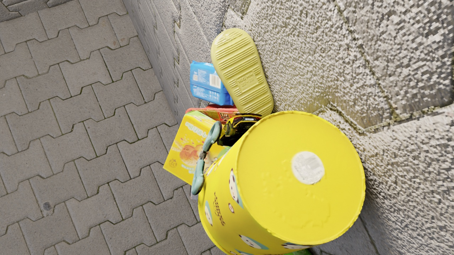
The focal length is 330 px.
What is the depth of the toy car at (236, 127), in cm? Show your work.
Edge pixels: (218, 144), (251, 113)
Actual size across the line of sight ≈ 9.1 cm
Size in pixels = sqrt((251 - 218)^2 + (144 - 113)^2) = 45 px
Distance = focal length * actual size / size in pixels = 330 * 9.1 / 45 = 66.7 cm
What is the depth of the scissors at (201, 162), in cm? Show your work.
Edge pixels: (218, 121), (193, 194)
Actual size across the line of sight ≈ 15.6 cm
Size in pixels = sqrt((218 - 193)^2 + (194 - 121)^2) = 77 px
Distance = focal length * actual size / size in pixels = 330 * 15.6 / 77 = 66.9 cm
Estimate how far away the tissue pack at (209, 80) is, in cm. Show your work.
Edge pixels: (193, 60), (218, 105)
Actual size across the line of sight ≈ 13.2 cm
Size in pixels = sqrt((218 - 193)^2 + (105 - 60)^2) = 51 px
Distance = focal length * actual size / size in pixels = 330 * 13.2 / 51 = 85.4 cm
